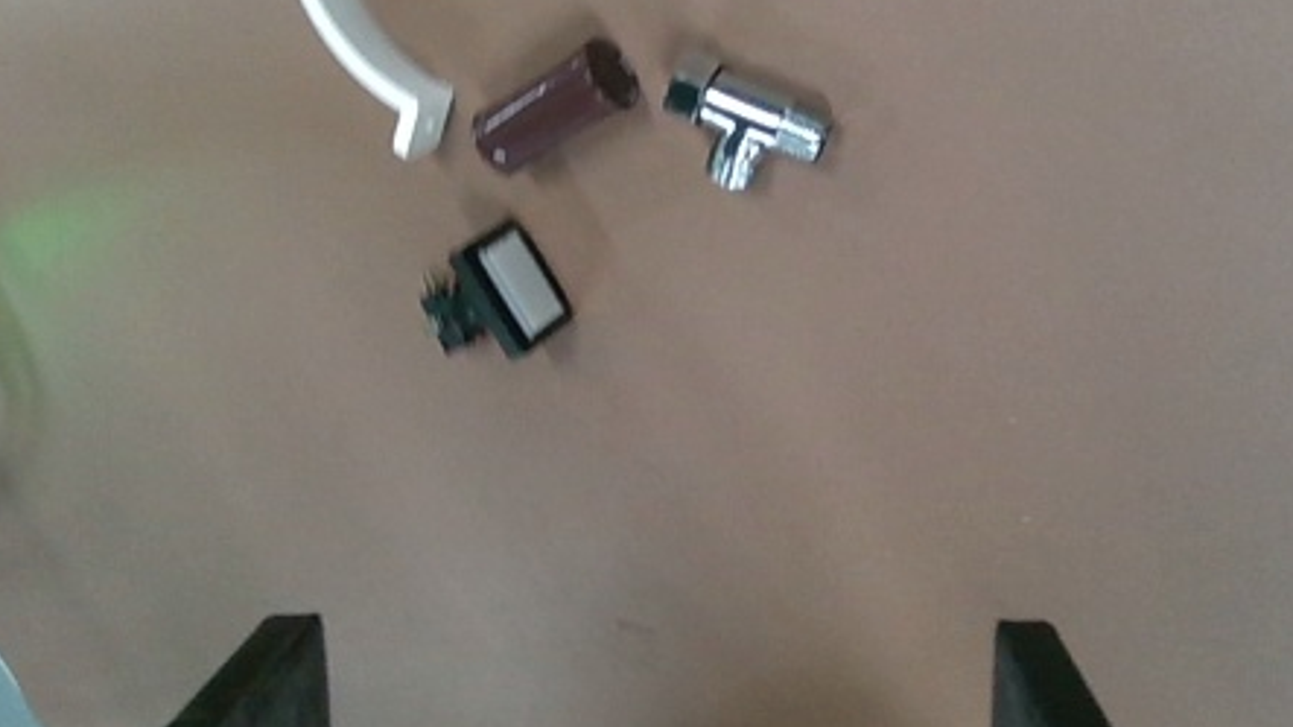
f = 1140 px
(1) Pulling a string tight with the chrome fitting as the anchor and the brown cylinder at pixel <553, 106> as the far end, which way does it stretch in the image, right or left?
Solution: left
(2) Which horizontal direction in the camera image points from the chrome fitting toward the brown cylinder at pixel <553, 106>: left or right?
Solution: left
